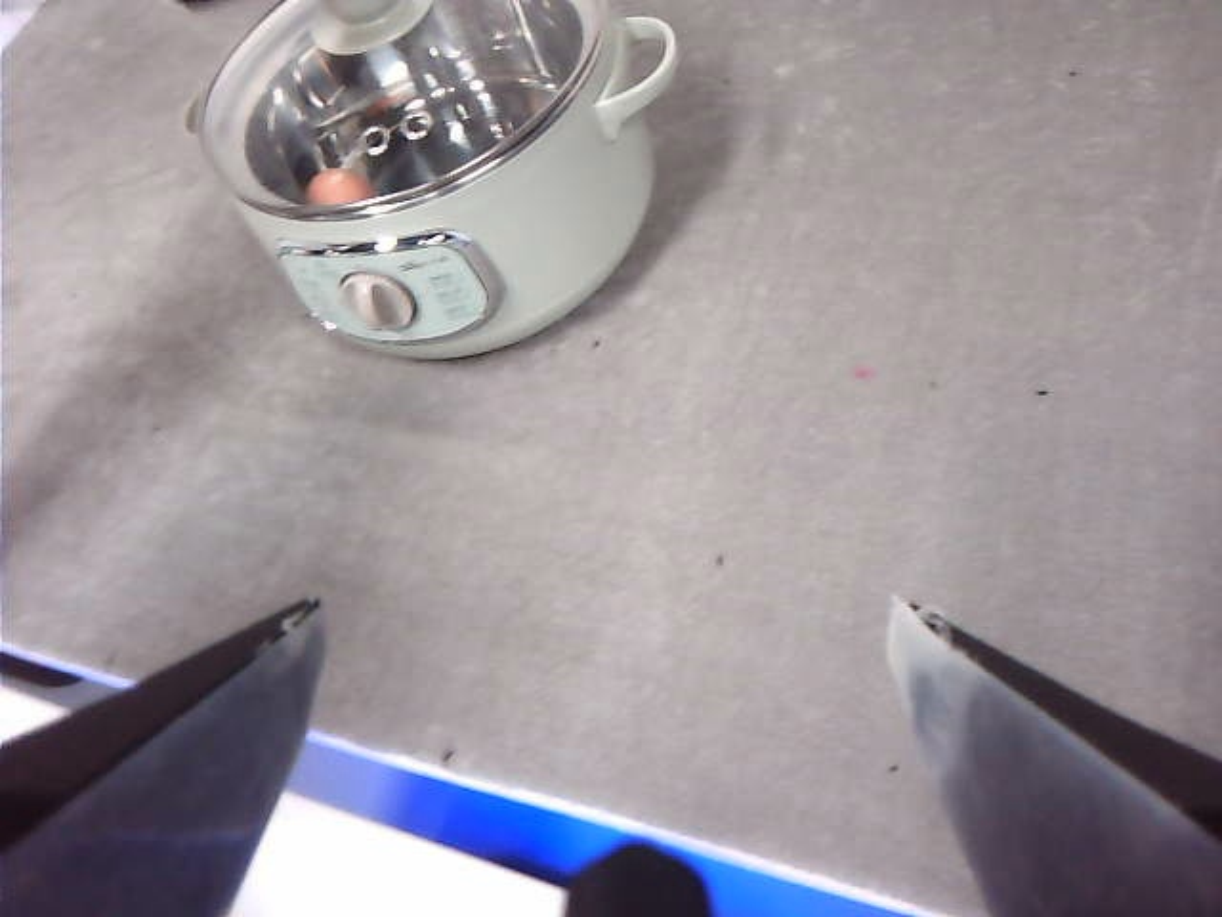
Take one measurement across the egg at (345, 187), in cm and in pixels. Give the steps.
Real size ~ 3.6 cm
Edge pixels: (310, 187), (369, 187)
Size in pixels = 369 - 310 = 59 px
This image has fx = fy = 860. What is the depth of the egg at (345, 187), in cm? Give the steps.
Distance from the camera = focal length * real size / size in pixels = 860 * 3.6 / 59 = 52.5 cm
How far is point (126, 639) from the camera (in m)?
0.491
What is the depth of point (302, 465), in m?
0.525
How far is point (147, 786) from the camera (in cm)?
7.4
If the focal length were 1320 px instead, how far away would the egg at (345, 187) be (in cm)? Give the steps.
Distance from the camera = focal length * real size / size in pixels = 1320 * 3.6 / 59 = 80.5 cm
